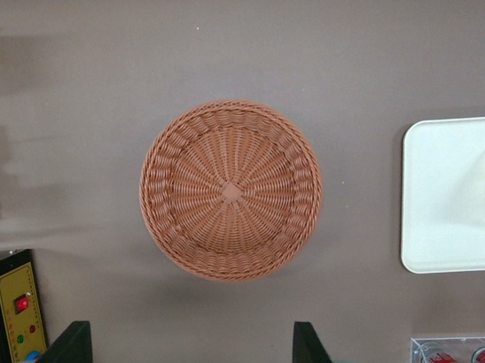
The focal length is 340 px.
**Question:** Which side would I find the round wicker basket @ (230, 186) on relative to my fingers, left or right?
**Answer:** Right.

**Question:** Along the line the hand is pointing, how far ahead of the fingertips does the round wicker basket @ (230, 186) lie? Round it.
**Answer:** Approx. 44 cm.

